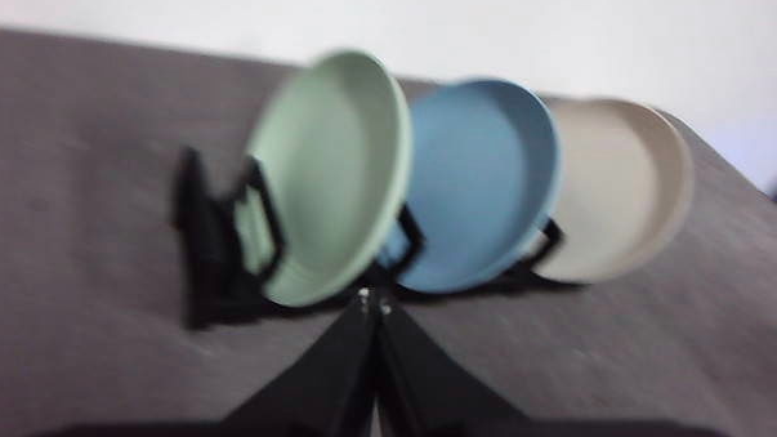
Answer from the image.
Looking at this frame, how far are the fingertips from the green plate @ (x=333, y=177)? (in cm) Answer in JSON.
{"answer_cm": 32.6}
